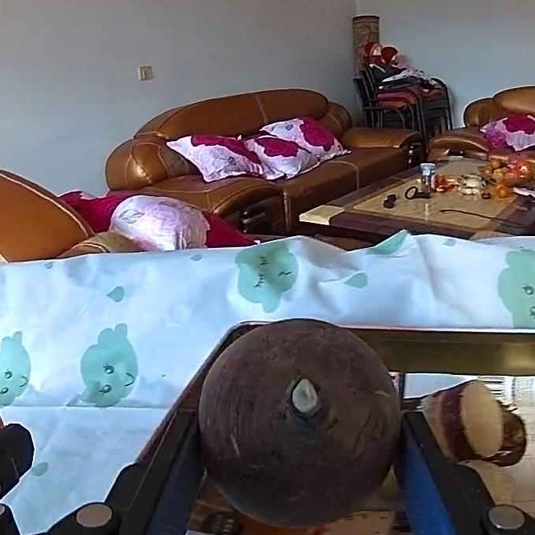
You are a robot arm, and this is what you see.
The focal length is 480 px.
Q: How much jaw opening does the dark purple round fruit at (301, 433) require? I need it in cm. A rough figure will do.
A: Approximately 5 cm
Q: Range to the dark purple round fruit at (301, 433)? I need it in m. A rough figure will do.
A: Approximately 0.10 m
